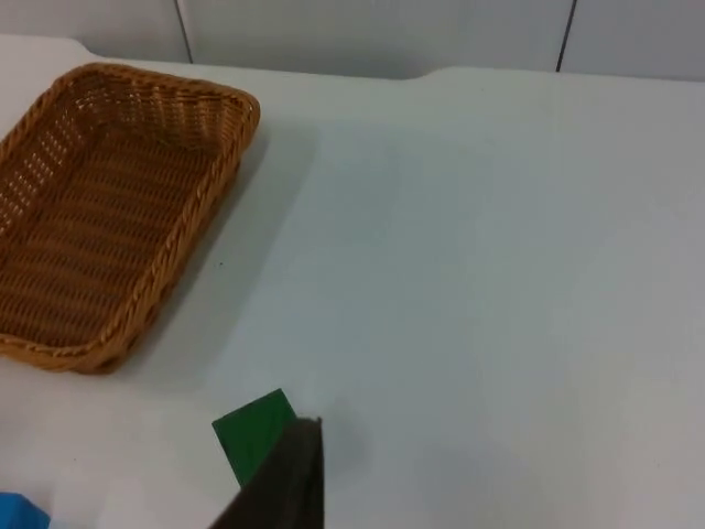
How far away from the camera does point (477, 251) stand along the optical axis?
55.2 cm

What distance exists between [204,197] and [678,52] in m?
0.47

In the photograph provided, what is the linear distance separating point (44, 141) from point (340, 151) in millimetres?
258

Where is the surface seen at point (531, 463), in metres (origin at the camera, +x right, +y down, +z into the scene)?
(0.119, 0.119, 0.447)

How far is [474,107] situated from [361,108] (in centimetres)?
10.9

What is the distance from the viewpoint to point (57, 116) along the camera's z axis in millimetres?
594

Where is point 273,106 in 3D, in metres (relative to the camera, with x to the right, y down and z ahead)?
(-0.077, -0.176, 0.668)

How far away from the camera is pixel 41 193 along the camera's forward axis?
58.3 cm

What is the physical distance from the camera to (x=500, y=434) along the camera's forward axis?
1.506 ft

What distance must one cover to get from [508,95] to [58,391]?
19.06 inches

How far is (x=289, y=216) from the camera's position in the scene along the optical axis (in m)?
0.58

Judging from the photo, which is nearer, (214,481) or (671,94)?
(214,481)

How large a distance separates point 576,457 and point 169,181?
0.40m

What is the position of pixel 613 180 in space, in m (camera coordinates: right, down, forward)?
(0.229, -0.091, 0.593)

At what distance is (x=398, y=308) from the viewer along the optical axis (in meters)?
0.52

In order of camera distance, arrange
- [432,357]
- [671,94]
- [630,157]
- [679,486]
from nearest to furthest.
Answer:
[679,486] < [432,357] < [630,157] < [671,94]

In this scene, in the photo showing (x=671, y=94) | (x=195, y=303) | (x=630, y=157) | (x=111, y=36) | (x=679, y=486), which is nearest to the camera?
(x=679, y=486)

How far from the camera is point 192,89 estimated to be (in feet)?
1.94

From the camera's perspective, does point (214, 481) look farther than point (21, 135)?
No

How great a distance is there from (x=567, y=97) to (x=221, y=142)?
0.34 meters

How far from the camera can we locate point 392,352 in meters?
0.50

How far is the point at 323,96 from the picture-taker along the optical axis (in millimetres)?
674
